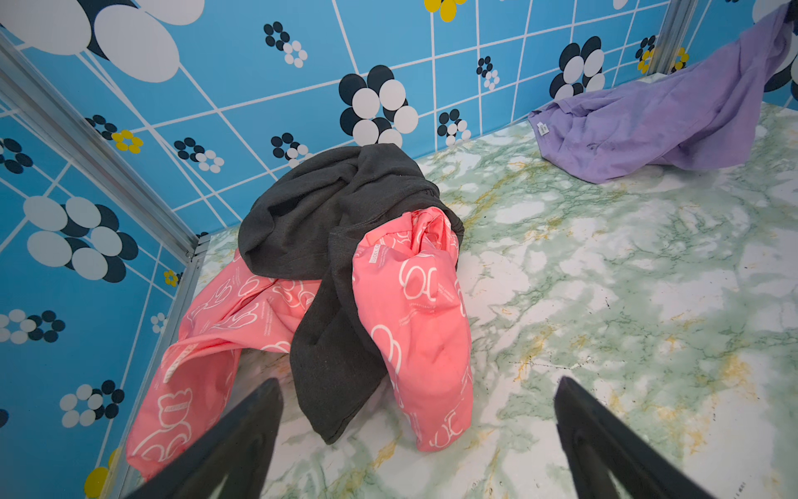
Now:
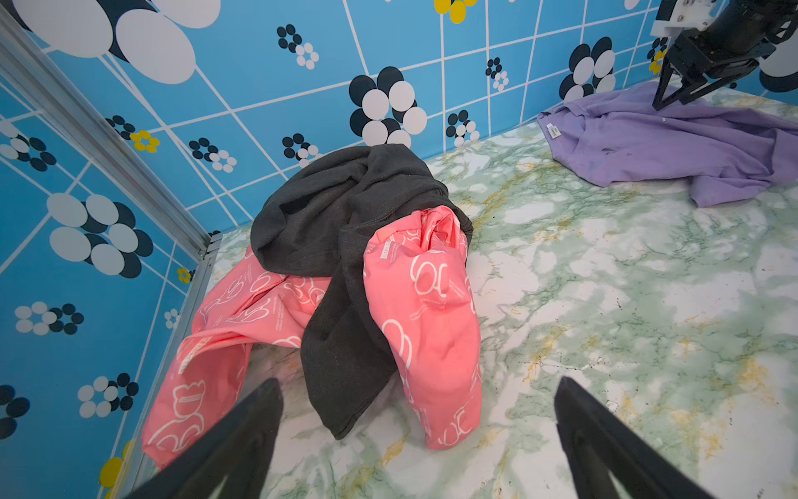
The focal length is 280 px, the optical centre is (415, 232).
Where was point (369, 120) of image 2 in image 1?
[360, 119]
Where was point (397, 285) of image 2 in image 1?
[385, 290]
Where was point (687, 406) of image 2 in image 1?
[673, 402]
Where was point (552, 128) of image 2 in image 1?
[542, 126]
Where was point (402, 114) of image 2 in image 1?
[392, 113]
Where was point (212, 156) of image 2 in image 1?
[199, 156]
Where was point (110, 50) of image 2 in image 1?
[88, 47]
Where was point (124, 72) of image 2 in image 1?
[104, 70]
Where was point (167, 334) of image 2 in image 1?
[154, 339]
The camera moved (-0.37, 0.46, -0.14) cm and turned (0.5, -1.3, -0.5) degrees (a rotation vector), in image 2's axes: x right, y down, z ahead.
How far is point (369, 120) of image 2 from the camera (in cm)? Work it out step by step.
In image 1: (360, 119)
Lens distortion: small
Without the rotation = (360, 119) rotated by (-0.5, 1.3, 0.5) degrees = (368, 122)
Disparity in y = 122 − 120 = 2 px, too small to triangulate
Depth by eye ≈ 59.1 cm
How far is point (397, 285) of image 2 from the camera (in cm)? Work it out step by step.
In image 1: (385, 290)
Lens distortion: small
Without the rotation = (385, 290) rotated by (-0.5, 1.3, 0.5) degrees = (391, 292)
Disparity in y = 292 − 285 = 7 px, too small to triangulate
Depth by eye ≈ 20.2 cm
